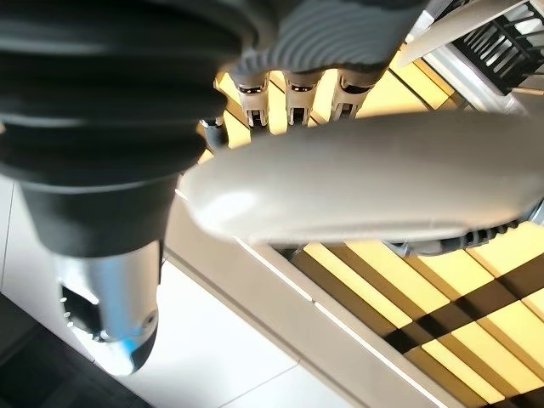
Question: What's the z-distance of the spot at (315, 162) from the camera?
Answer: 86 millimetres.

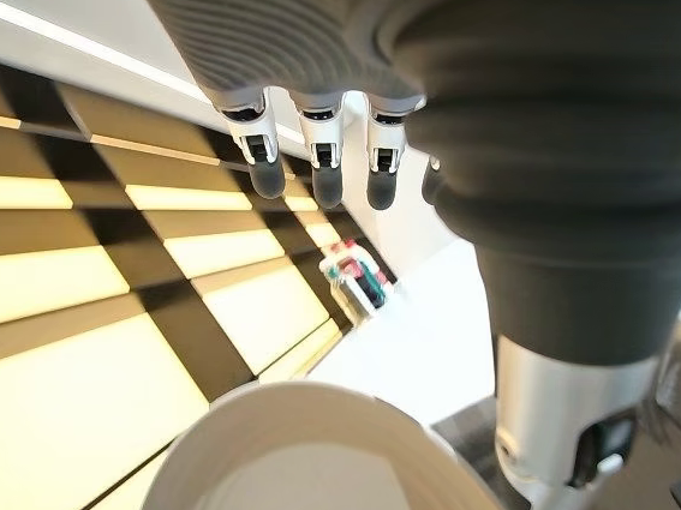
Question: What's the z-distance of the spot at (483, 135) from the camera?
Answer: 56 millimetres.

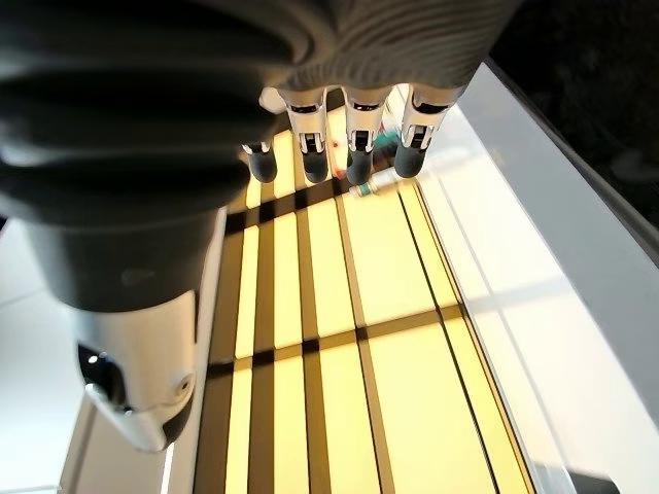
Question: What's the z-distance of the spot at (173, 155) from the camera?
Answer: 62 millimetres.

